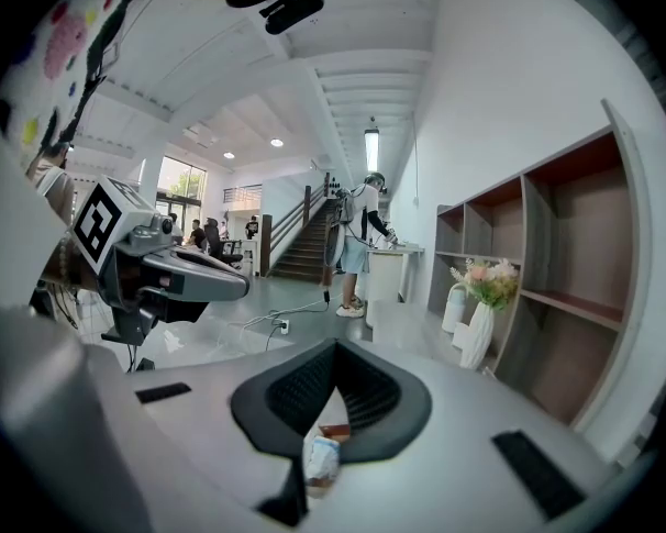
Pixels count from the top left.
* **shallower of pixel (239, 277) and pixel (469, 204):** pixel (239, 277)
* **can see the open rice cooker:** no
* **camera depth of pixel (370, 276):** 1.5 m
